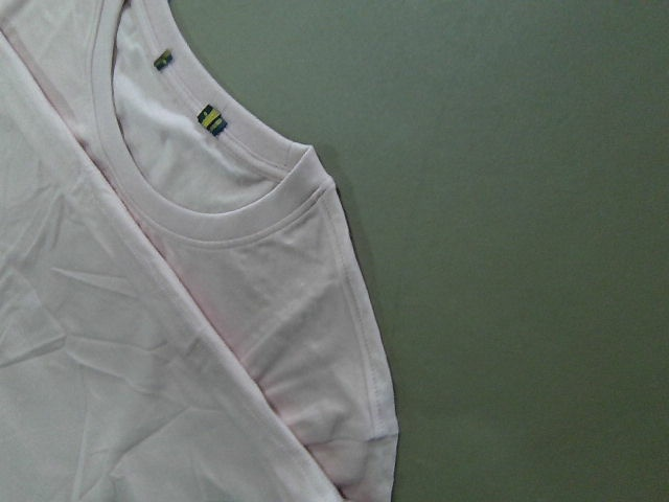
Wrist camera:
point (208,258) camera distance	28.4 cm
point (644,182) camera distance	20.7 cm
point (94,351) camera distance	31.6 cm
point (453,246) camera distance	23.6 cm
